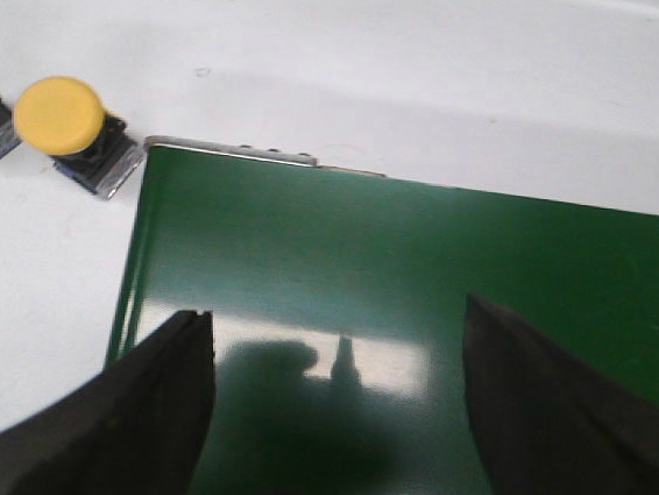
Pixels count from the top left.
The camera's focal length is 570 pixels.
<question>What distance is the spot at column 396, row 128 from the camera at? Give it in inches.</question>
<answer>13.8</answer>
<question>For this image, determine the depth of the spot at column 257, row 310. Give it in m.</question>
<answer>0.255</answer>
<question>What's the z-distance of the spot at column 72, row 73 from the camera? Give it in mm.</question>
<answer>343</answer>
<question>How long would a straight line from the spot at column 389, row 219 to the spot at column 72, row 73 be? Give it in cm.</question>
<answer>21.6</answer>
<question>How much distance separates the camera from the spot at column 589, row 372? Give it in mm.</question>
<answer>86</answer>
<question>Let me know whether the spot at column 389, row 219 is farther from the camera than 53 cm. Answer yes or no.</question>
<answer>No.</answer>
